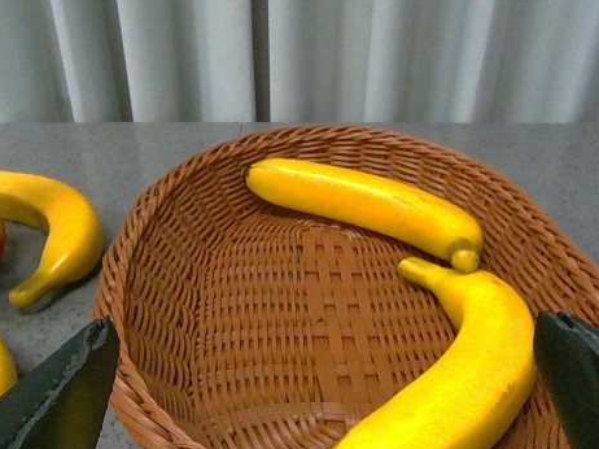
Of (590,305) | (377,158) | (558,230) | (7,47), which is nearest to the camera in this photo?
(590,305)

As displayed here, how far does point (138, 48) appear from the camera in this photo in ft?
1.962

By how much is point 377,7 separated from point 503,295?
412 millimetres

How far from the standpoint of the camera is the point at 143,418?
18.4 centimetres

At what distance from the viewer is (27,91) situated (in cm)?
63.6

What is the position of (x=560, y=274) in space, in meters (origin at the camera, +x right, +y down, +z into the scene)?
(0.141, 0.027, 0.287)

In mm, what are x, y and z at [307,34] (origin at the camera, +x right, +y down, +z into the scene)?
(10, -225, 606)

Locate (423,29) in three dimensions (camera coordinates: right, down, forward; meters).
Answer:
(0.149, -0.235, 0.623)

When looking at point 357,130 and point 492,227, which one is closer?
point 492,227

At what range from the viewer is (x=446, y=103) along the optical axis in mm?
670

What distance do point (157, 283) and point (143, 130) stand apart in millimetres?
361

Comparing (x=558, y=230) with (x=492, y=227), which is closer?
(x=558, y=230)

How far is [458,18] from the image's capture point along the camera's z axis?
0.614 meters

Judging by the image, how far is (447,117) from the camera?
2.212 feet

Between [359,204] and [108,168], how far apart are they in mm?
282

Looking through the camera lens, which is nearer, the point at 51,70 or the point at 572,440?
the point at 572,440

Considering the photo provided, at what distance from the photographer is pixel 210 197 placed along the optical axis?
0.393m

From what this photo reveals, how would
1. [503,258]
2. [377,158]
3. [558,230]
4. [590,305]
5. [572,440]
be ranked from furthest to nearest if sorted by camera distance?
[377,158] > [503,258] > [558,230] > [590,305] > [572,440]

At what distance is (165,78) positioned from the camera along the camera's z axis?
0.632 meters

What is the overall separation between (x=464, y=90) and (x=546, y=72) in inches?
4.15

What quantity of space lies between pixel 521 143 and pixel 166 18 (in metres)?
0.437

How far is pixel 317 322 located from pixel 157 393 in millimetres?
121

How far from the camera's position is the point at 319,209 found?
1.300ft
